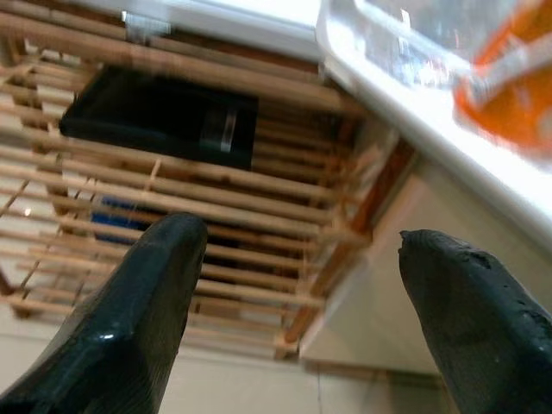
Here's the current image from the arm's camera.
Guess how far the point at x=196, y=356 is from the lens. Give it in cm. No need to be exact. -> 76 cm.
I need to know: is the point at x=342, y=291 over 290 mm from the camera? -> Yes.
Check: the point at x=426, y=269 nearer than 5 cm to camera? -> No.
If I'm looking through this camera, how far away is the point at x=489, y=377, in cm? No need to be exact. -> 7 cm.
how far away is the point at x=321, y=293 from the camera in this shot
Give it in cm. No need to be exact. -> 59 cm.
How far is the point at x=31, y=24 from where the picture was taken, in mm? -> 282 mm.
